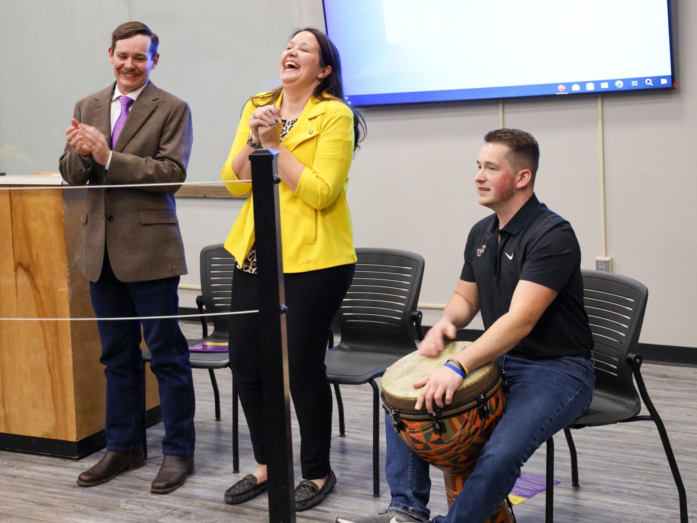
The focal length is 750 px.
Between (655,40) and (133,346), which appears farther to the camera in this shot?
(655,40)

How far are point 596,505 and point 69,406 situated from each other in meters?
1.94

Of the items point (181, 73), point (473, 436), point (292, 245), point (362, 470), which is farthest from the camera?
point (181, 73)

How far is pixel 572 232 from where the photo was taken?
79.5 inches

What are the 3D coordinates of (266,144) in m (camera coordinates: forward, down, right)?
(2.16, -0.34, -0.24)

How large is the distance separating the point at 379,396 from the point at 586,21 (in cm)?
231

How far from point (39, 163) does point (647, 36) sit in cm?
436

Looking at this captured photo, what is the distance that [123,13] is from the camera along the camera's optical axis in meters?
5.21

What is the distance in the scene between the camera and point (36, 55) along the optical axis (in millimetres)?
5618

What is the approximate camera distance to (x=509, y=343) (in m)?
1.92

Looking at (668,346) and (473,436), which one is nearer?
(473,436)

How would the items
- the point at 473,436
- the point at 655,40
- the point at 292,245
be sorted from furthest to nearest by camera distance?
1. the point at 655,40
2. the point at 292,245
3. the point at 473,436

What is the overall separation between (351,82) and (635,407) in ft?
9.52

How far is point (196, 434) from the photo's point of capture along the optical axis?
319 cm

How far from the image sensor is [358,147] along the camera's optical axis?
8.59 ft

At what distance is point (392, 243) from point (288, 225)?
2.34 m

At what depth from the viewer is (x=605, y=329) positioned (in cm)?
227

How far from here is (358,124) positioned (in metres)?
2.43

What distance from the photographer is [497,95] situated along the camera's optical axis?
162 inches

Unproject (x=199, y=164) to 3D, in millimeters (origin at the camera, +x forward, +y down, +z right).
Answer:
(5139, -663, -1024)

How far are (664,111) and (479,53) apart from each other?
39.5 inches

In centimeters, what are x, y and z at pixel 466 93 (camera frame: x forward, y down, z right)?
(418, -94, 66)

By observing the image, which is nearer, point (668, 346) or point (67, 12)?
point (668, 346)
